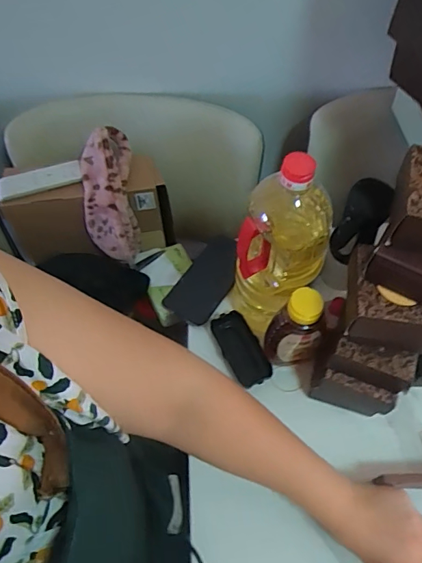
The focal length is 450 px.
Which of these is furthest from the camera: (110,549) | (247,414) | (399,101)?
(399,101)

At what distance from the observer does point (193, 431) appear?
404mm

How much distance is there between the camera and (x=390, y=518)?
18.03 inches

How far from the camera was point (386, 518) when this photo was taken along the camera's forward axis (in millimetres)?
458

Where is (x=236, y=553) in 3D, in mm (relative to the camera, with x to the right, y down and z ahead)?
(33, 353, 586)

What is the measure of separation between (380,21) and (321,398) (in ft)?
1.869

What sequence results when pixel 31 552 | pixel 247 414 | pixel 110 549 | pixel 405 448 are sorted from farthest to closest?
pixel 405 448 → pixel 247 414 → pixel 110 549 → pixel 31 552

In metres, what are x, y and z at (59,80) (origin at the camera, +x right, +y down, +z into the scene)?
(-0.263, -0.349, 0.782)

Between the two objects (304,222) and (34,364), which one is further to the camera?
(304,222)

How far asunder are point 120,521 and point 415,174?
39.5 cm

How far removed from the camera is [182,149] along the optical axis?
83.4 centimetres

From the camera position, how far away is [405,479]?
522 mm

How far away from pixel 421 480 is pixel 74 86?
2.653 feet

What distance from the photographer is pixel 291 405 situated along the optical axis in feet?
2.027

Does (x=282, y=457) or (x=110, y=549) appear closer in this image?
(x=110, y=549)

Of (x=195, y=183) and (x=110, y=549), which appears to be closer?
(x=110, y=549)

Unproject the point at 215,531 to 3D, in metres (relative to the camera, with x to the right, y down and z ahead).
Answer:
(0.006, 0.331, 0.596)

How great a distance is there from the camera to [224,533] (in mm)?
595

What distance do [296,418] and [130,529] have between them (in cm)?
28.6

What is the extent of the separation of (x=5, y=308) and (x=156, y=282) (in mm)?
556

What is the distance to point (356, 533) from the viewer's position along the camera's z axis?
45.4 cm

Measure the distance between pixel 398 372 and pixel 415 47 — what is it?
17.47 inches

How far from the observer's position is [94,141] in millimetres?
723
